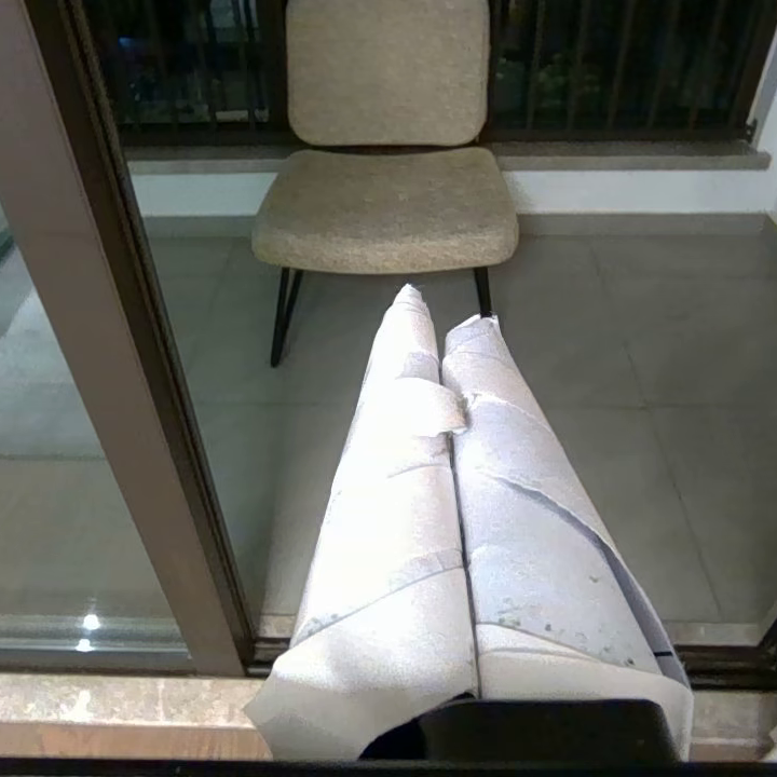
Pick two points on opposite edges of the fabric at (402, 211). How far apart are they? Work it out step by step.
Actual span ≈ 61.2 cm
Edge pixels: (257, 214), (514, 209)
Apparent span = √((514 − 257)² + (214 − 209)²) = 257 px
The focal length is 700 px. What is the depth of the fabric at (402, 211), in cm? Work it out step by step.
Distance = focal length × actual span / apparent span = 700 × 61.2 / 257 = 166.7 cm
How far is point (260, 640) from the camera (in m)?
1.309
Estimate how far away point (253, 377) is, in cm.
183.9
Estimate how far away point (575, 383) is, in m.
1.790
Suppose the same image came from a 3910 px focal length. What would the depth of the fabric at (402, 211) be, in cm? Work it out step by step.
Distance = focal length × actual span / apparent span = 3910 × 61.2 / 257 = 931.1 cm
